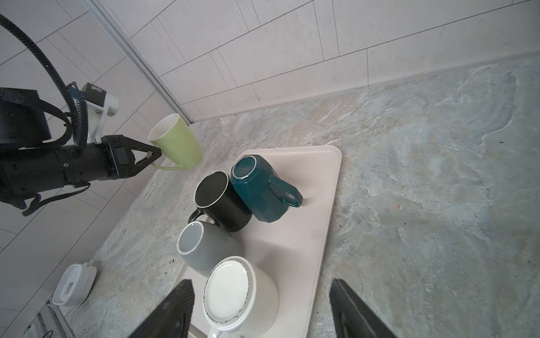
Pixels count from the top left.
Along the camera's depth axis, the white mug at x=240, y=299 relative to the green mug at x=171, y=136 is closer.
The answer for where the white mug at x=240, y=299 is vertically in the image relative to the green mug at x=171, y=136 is down.
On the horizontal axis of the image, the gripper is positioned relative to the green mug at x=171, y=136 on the right.
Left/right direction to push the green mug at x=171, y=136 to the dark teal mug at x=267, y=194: right.
